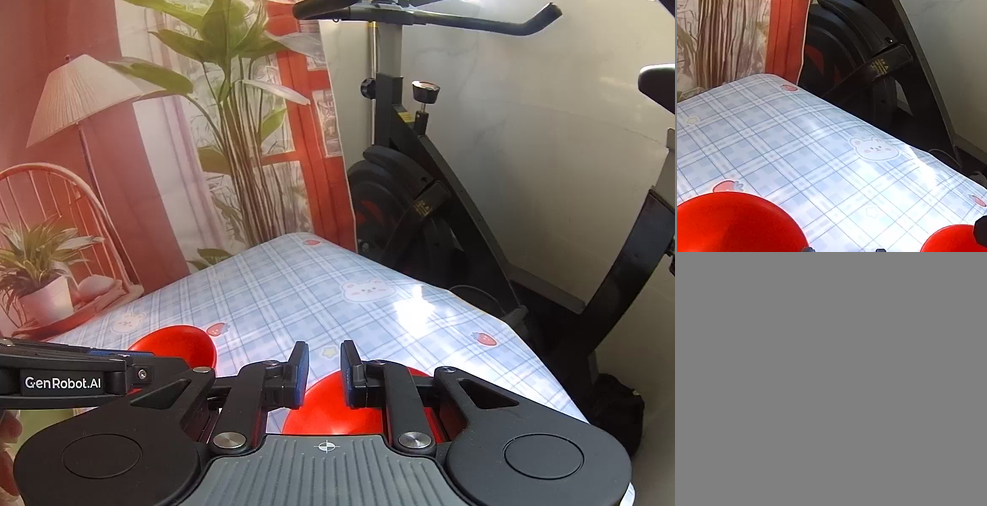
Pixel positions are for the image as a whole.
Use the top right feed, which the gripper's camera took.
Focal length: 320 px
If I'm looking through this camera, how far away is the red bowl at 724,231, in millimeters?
about 246mm

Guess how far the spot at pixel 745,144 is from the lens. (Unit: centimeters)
about 37.1cm

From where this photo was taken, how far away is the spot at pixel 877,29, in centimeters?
about 67.8cm

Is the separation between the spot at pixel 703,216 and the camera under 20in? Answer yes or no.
yes

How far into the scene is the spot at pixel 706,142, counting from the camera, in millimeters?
about 362mm

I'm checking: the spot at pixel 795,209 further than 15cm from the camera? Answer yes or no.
yes

